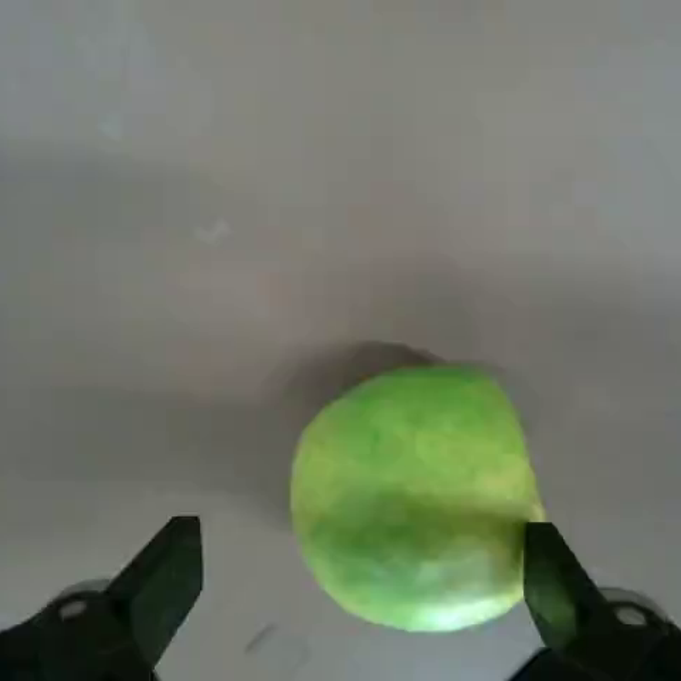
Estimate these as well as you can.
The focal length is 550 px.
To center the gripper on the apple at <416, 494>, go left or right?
Right.

